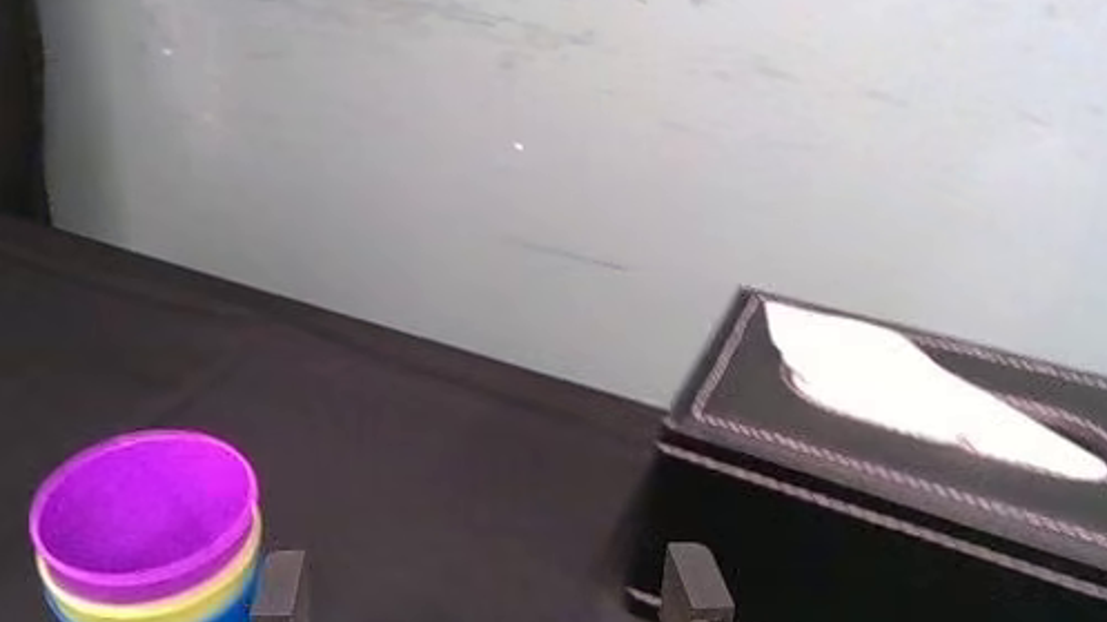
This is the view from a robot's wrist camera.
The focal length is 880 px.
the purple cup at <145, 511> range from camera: 28 centimetres.
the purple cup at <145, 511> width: 6 centimetres.
